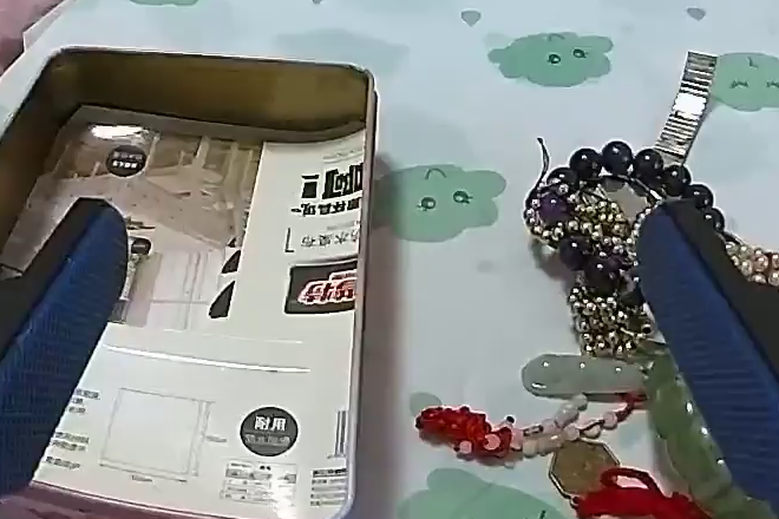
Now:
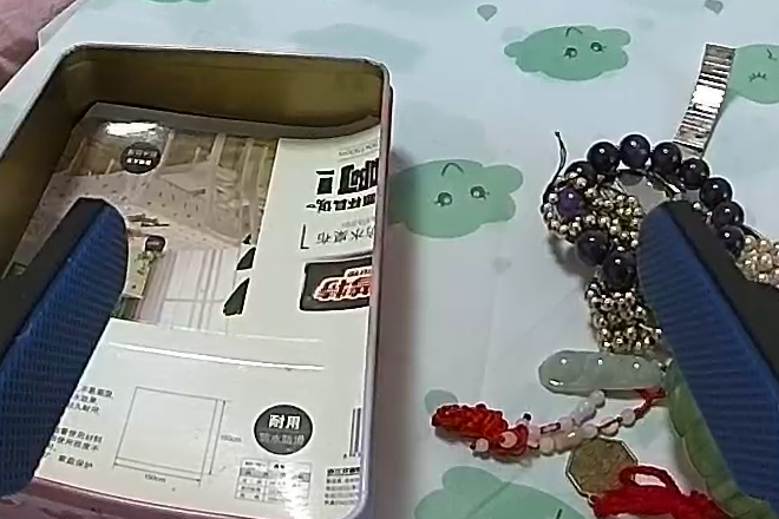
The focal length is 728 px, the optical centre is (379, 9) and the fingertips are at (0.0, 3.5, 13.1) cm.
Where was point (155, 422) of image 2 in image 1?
[140, 424]
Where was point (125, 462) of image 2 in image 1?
[111, 463]
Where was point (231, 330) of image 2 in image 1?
[217, 333]
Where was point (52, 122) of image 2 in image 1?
[38, 124]
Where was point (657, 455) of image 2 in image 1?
[639, 457]
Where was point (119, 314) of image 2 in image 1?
[113, 315]
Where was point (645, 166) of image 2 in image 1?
[626, 173]
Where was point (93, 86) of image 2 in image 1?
[80, 89]
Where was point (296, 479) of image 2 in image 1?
[282, 480]
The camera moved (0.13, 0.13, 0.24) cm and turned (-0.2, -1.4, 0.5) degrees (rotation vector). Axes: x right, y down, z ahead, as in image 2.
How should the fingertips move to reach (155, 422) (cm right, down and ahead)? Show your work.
In image 1: (140, 424)
Lens distortion: too large to triangulate
Depth by eye ≈ 20.5 cm
Right of the camera ≈ -7.4 cm
Down from the camera ≈ 13.7 cm
From the fingertips = (right, down, depth) − fingertips = (-7.4, 13.7, 20.5) − (0.0, 3.5, 13.1) = (-7.4, 10.2, 7.4) cm
Between the fingers? no
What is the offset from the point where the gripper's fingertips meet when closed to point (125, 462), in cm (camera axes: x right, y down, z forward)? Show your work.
In image 1: (111, 463)
Lens distortion: too large to triangulate
Depth by eye ≈ 18.9 cm
Right of the camera ≈ -8.1 cm
Down from the camera ≈ 14.5 cm
From the fingertips = (right, down, depth) − fingertips = (-8.1, 14.5, 18.9) − (0.0, 3.5, 13.1) = (-8.1, 11.0, 5.8) cm
Between the fingers? no
